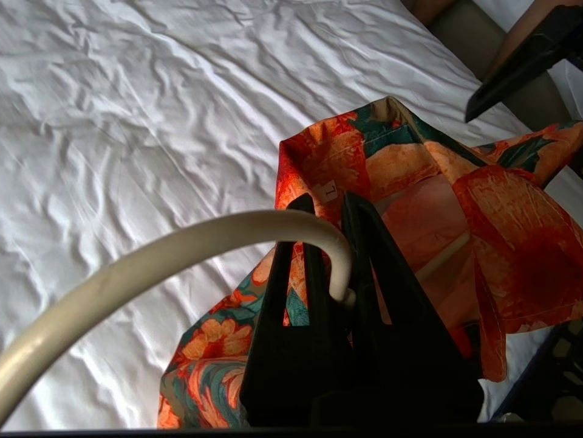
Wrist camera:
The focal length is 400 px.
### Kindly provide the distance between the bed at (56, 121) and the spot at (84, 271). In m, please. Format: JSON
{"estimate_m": 0.233}

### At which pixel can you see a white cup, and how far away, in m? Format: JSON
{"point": null, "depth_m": null}

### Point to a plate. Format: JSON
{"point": null}

